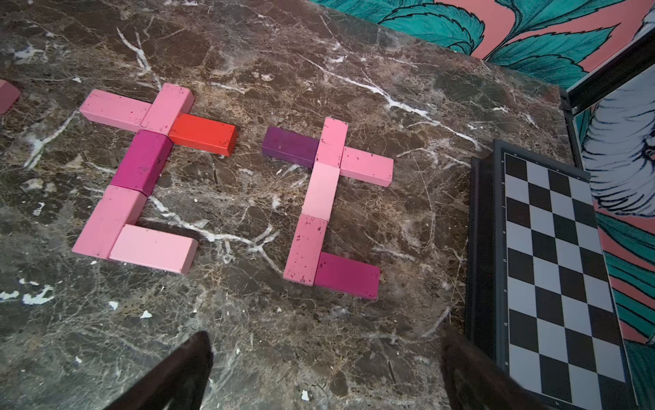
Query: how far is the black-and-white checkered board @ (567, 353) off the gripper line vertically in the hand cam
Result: The black-and-white checkered board is 0.108 metres down.
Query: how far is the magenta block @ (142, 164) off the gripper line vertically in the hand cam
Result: The magenta block @ (142, 164) is 0.026 metres up.
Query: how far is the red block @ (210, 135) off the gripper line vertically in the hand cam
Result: The red block @ (210, 135) is 0.045 metres up.
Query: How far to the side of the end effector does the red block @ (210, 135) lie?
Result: I'd say 0.124 metres to the left.
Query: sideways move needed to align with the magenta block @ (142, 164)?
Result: Approximately 0.179 metres to the left.
